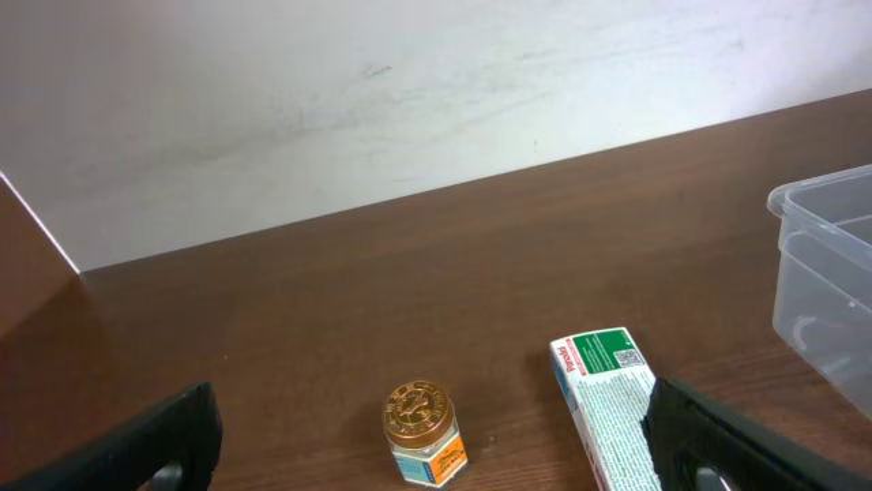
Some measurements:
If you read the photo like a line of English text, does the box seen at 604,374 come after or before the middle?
after

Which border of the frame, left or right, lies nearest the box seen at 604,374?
right

